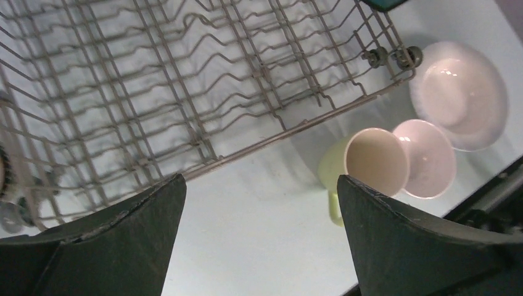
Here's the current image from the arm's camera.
(1) Suppose the image is mirrored so that its left and right trade places. Is the dish rack at pixel (155, 86) then on the right or left side?
Solution: Right.
(2) In normalised coordinates running from -1 at the left edge to +1 at the right edge, is the dish rack at pixel (155, 86)'s horizontal coordinate positive or negative?
Solution: Negative.
